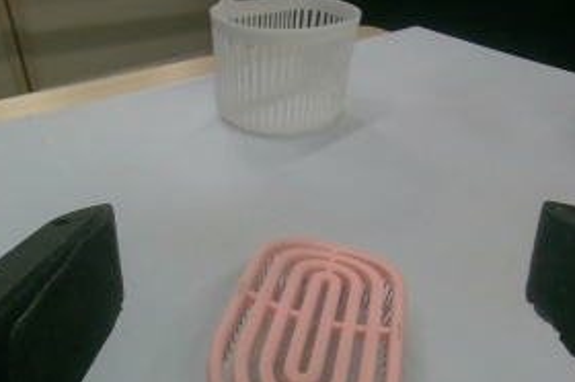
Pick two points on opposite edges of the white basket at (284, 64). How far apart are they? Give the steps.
Physical size ≈ 11.5 cm
Edge pixels: (214, 41), (354, 41)
Size in pixels = 354 - 214 = 140 px
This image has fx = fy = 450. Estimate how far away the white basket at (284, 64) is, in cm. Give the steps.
Distance from the camera = focal length × physical size / size in pixels = 450 × 11.5 / 140 = 37.0 cm
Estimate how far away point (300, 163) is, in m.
0.358
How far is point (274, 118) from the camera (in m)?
0.374
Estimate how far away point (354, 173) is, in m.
0.351
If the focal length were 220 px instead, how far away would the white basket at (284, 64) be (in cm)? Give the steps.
Distance from the camera = focal length × physical size / size in pixels = 220 × 11.5 / 140 = 18.1 cm
